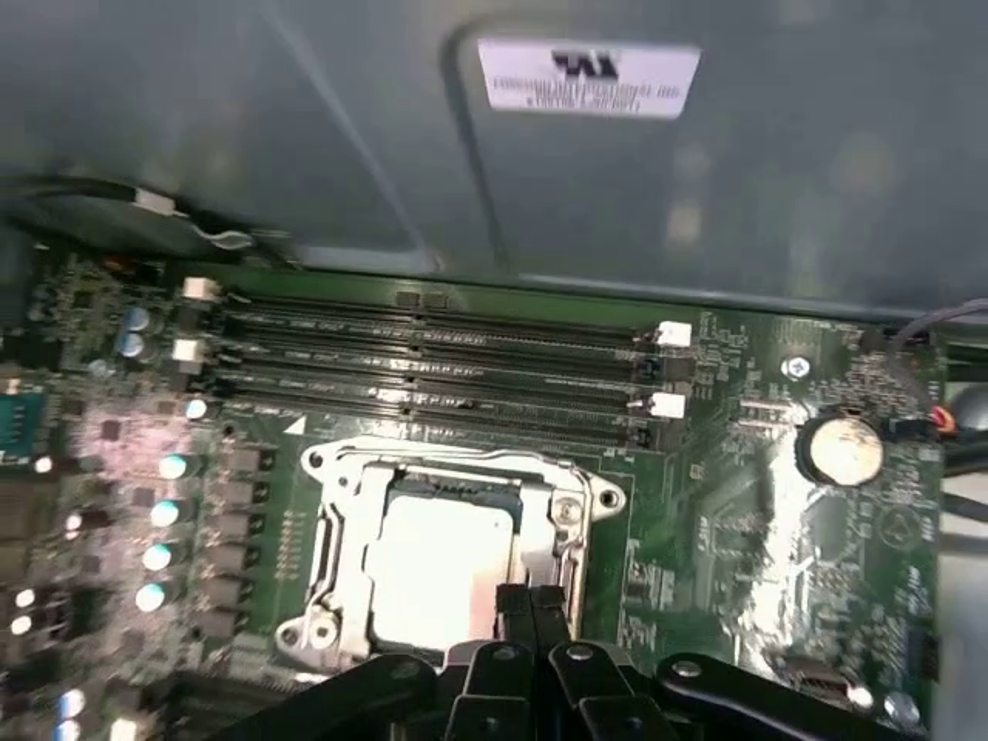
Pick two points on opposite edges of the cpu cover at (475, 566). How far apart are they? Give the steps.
Physical size ~ 8.3 cm
Edge pixels: (314, 550), (585, 578)
Apparent size = sqrt((585 - 314)**2 + (578 - 550)**2) = 272 px
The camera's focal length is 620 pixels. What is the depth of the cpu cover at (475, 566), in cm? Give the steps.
Distance from the camera = focal length * physical size / apparent size = 620 * 8.3 / 272 = 18.9 cm
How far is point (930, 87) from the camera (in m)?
0.08
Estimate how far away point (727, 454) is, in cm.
18.6
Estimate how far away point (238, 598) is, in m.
0.19
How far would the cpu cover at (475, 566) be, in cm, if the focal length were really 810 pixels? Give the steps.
Distance from the camera = focal length * physical size / apparent size = 810 * 8.3 / 272 = 24.7 cm
